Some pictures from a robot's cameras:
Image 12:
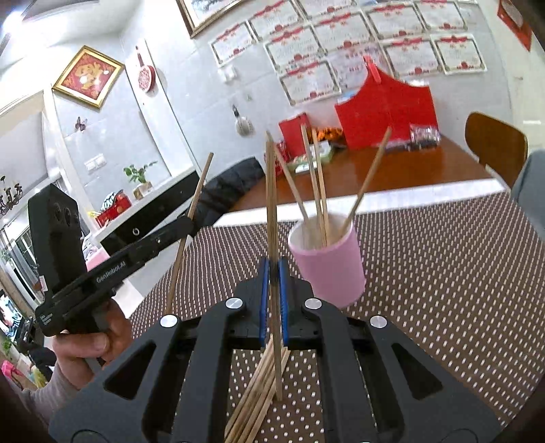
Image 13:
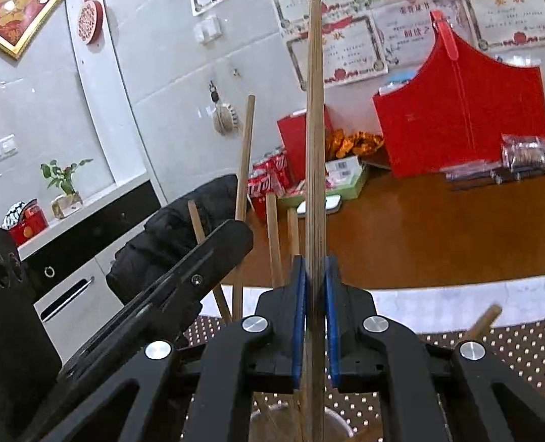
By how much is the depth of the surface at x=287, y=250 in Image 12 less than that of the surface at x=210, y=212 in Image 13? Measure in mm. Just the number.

422

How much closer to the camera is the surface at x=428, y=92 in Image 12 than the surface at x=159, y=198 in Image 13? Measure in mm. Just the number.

897

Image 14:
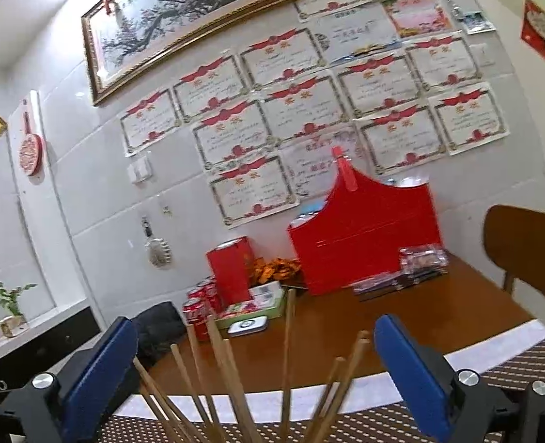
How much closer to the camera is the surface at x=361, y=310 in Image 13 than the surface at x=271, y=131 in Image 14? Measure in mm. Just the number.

894

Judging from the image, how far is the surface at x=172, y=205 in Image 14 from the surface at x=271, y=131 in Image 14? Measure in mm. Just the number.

463

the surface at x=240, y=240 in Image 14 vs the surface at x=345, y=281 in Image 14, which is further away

surface at x=240, y=240 in Image 14

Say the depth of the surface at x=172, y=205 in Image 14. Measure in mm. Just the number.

1099

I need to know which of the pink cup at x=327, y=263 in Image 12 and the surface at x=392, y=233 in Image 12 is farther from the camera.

surface at x=392, y=233 in Image 12

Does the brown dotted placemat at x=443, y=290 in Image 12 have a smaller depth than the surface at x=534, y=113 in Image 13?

yes

